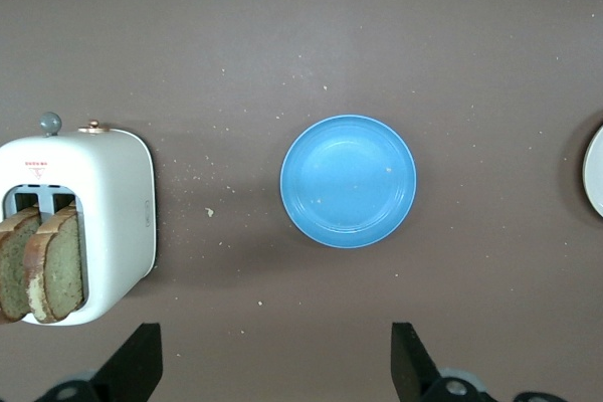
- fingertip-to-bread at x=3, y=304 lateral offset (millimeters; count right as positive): -287
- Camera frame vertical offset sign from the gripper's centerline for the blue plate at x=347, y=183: up
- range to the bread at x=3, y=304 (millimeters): 383
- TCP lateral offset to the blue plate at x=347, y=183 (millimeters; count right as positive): 76
